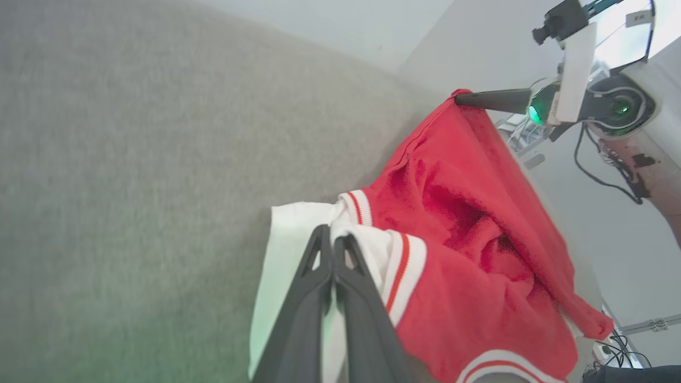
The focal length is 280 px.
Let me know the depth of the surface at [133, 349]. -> around 10.7 cm
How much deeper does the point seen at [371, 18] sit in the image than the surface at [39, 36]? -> around 33.8 cm
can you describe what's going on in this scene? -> a red and white garment with striped trim is bunched up on a grey surface. a dark gripper reaches in from the bottom, and another robot arm with a green light holds up part of the fabric at the upper right. there are some loose cables and a pale background off to the right.
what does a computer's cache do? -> it keeps recently or often used data close by so the computer can get to it faster.
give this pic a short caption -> robot grippers handling a garment
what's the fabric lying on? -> it's lying on a plain grey surface.
